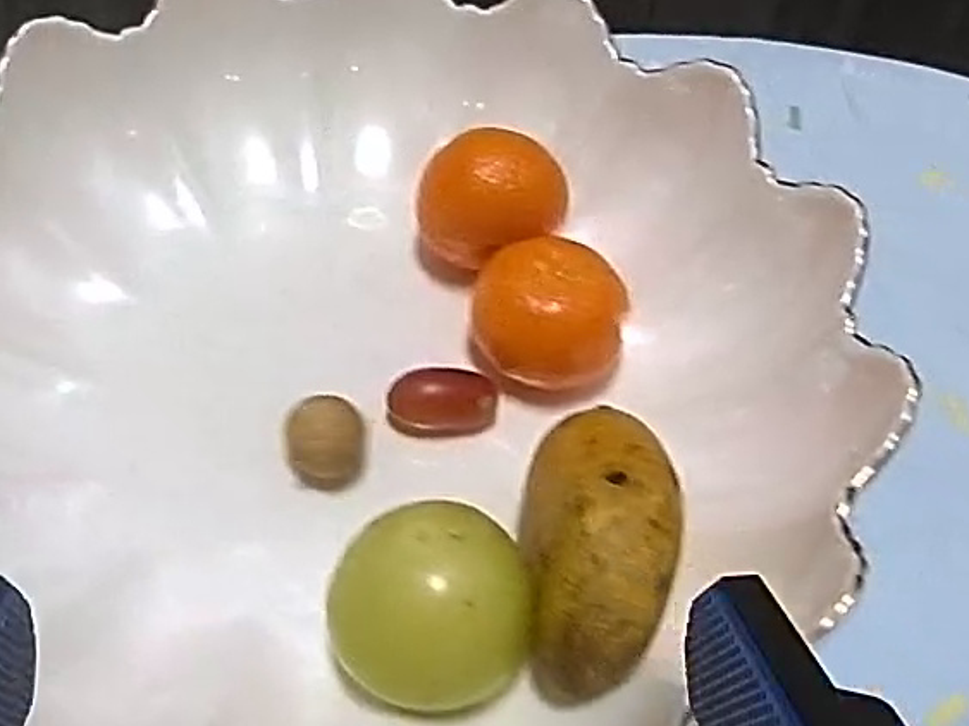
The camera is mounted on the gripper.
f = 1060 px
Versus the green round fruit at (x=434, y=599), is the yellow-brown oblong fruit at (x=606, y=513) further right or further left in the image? right
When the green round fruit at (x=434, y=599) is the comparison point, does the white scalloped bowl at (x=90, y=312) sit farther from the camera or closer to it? farther
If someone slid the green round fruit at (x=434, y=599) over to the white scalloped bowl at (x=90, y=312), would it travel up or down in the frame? up
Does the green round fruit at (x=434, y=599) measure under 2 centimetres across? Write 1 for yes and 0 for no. 0
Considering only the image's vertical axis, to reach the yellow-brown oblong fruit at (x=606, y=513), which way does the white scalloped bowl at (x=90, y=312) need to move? down
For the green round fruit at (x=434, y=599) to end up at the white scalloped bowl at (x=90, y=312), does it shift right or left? left
